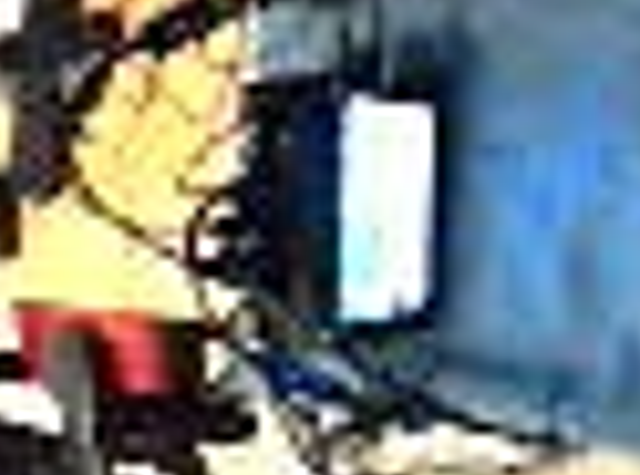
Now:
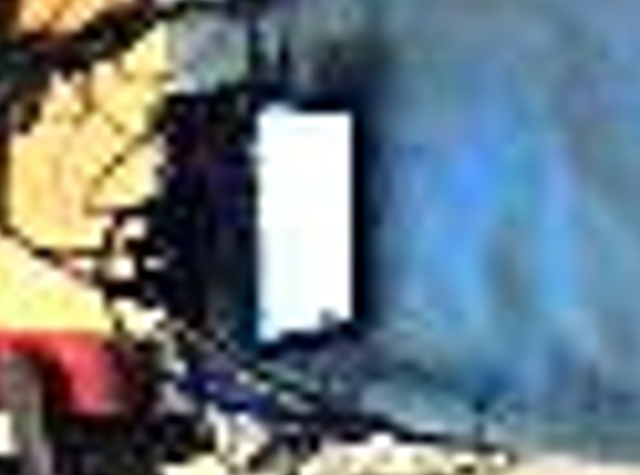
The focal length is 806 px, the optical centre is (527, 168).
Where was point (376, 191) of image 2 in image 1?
[456, 184]
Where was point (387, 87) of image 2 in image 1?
[470, 83]
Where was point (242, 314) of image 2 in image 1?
[321, 299]
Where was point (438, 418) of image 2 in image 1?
[509, 409]
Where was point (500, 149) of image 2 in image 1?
[581, 148]
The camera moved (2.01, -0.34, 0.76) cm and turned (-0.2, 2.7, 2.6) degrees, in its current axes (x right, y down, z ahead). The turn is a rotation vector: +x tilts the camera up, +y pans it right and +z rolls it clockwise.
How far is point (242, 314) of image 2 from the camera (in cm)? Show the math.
In image 1: (321, 299)
Lens distortion: too large to triangulate
Estimated depth ≈ 39.0 cm
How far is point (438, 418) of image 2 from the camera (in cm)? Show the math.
In image 1: (509, 409)
Lens distortion: too large to triangulate
Estimated depth ≈ 42.1 cm
